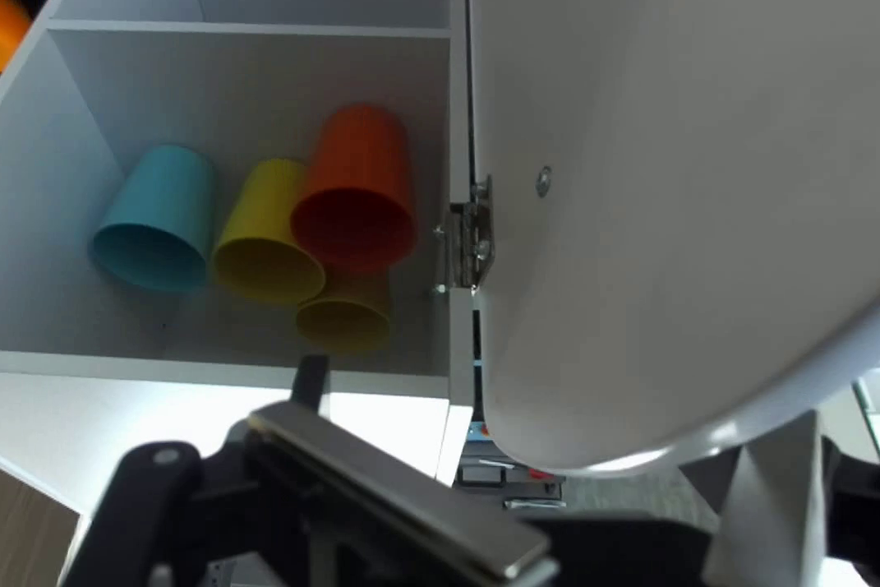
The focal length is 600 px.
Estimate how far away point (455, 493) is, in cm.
8.9
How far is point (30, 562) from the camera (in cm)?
207.1
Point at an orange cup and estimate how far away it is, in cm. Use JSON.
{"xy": [360, 150], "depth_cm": 35.9}
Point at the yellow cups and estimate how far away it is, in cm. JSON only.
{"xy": [266, 209], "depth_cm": 39.9}
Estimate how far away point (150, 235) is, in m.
0.439
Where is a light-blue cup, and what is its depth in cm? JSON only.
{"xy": [159, 201], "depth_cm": 39.4}
